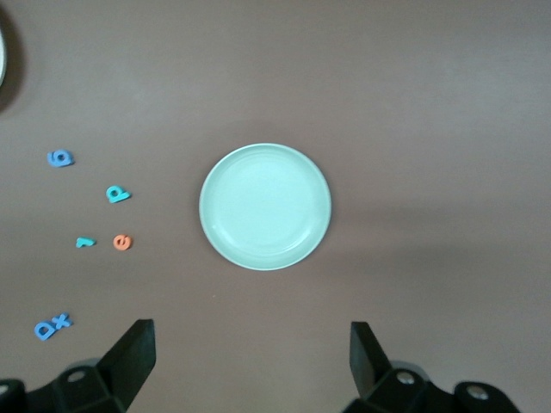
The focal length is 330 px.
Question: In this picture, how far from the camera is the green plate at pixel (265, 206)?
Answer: 53.0 centimeters

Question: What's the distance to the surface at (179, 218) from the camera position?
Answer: 53.7 centimeters

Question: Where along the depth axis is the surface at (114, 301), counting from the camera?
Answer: 56.4 centimeters

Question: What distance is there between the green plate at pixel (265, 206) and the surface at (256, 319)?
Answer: 20.0 centimeters

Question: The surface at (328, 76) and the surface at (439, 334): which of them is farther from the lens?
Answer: The surface at (439, 334)

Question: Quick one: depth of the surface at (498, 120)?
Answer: 51.3 centimeters

